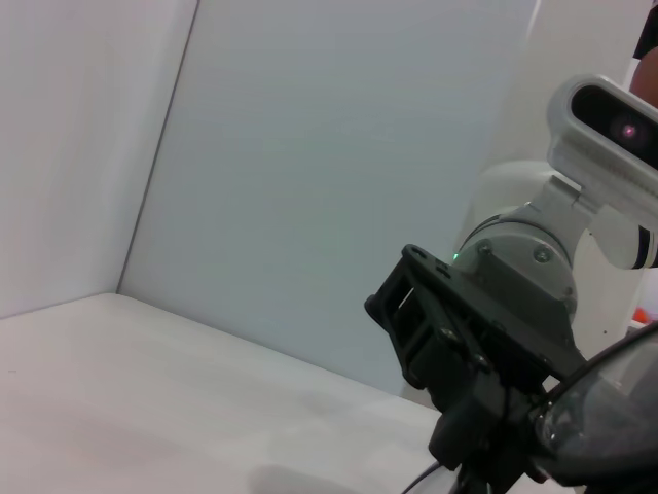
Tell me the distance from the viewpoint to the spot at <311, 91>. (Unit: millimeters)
Roughly 745 millimeters.

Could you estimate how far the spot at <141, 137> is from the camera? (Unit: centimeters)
Its depth is about 74.0 centimeters.

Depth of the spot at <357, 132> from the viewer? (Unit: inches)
Its depth is about 29.1 inches.

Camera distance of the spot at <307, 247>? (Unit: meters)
It's 0.761 meters away.

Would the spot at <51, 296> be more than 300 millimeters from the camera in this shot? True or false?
True

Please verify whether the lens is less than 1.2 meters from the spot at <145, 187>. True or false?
True

